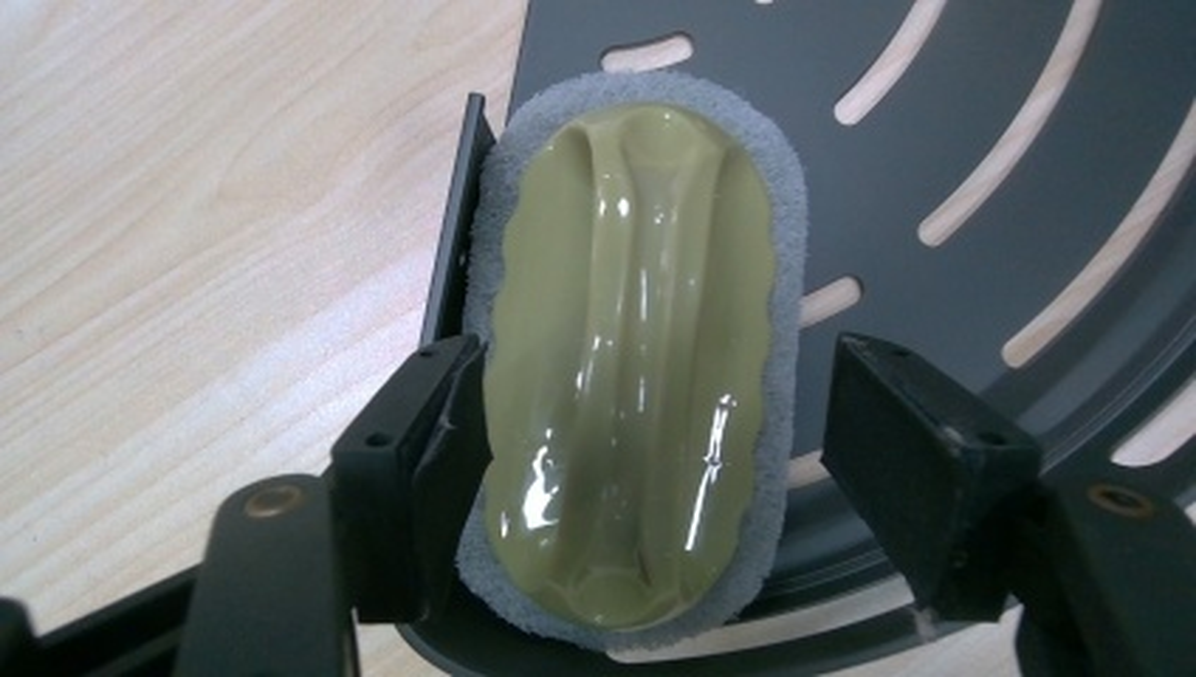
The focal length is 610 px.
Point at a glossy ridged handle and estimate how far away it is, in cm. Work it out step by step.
Position in the image: (624, 399)
Endpoints: (600, 627), (653, 105)
Apparent size = sqrt((653 - 600)**2 + (627 - 105)**2) = 525 px
Physical size ~ 10.9 cm
Depth = focal length * physical size / apparent size = 610 * 10.9 / 525 = 12.7 cm
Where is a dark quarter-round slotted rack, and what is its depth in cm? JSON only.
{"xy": [1084, 198], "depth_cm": 16.8}
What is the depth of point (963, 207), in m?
0.17
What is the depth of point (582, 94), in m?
0.15
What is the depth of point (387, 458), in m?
0.07
